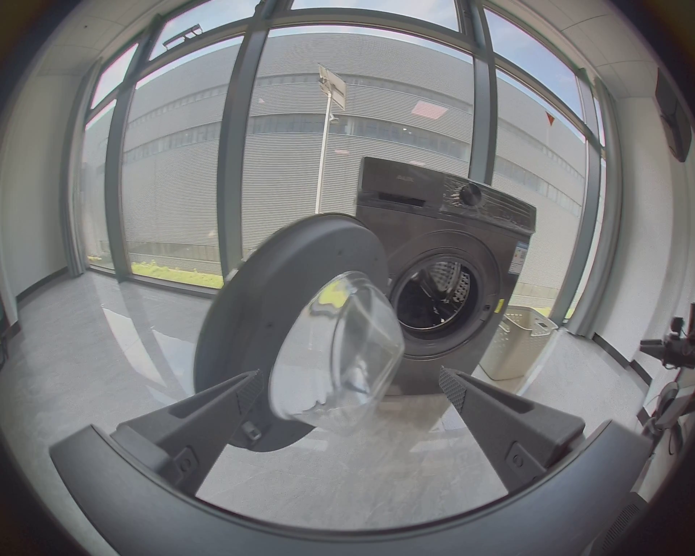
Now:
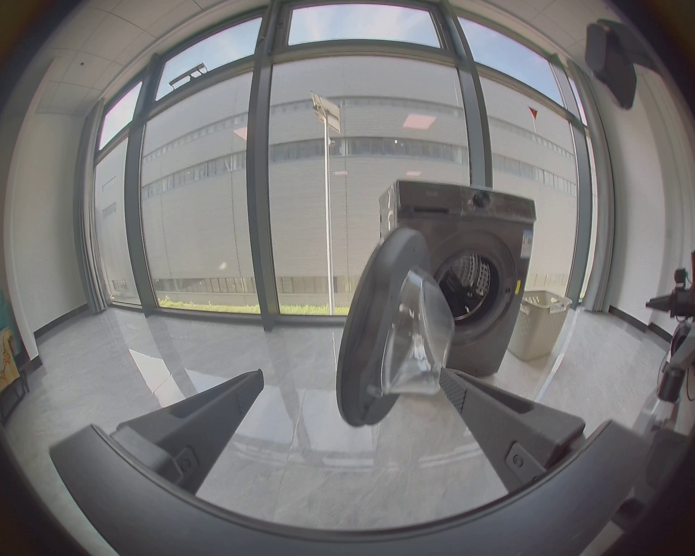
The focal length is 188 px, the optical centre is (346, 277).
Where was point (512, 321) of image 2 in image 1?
[486, 339]
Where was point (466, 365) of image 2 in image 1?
[426, 380]
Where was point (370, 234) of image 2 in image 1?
hidden
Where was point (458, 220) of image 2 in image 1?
[436, 216]
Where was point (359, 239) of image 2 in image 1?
hidden
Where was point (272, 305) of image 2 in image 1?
hidden
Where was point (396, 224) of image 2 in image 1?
[355, 210]
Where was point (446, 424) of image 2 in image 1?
[391, 442]
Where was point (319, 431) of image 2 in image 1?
hidden
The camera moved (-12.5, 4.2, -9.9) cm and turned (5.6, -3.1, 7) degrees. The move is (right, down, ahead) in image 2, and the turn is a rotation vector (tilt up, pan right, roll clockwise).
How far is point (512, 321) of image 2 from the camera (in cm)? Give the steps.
In image 1: (486, 339)
Lens distortion: too large to triangulate
Estimated depth ≈ 64.1 cm
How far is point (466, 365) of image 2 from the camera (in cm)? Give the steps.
In image 1: (426, 380)
Lens distortion: too large to triangulate
Estimated depth ≈ 70.2 cm
